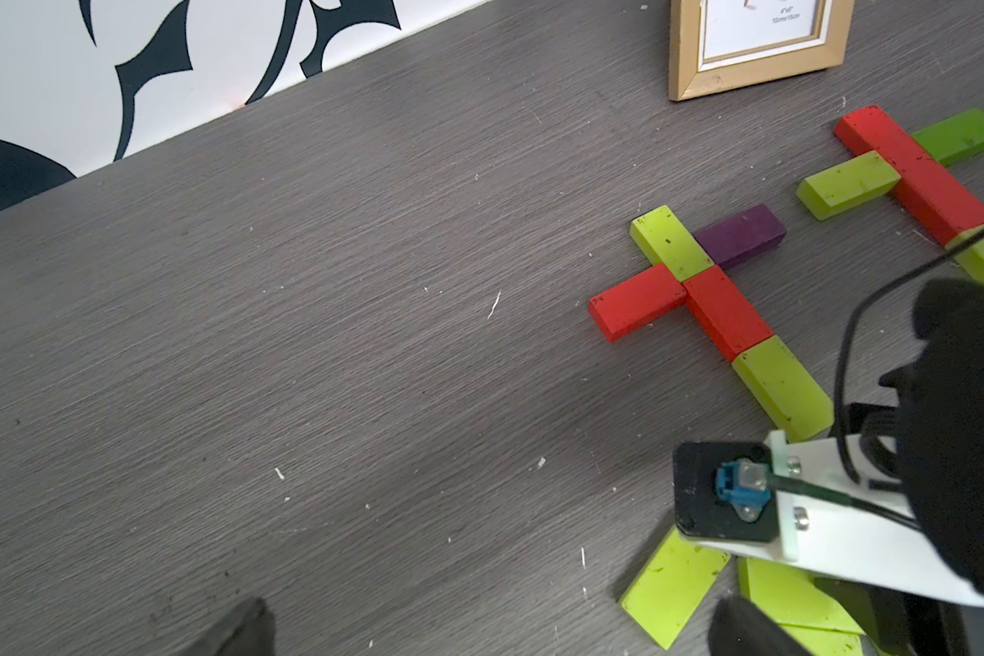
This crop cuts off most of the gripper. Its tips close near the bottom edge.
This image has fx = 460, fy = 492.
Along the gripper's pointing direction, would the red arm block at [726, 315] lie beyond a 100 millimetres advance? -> yes
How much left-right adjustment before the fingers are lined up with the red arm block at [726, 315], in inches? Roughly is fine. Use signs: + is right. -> 6
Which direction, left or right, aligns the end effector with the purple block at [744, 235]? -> right
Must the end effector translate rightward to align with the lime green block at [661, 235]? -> yes
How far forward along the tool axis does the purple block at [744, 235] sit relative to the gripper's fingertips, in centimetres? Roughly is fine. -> 27
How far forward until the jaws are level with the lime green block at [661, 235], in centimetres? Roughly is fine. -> 28
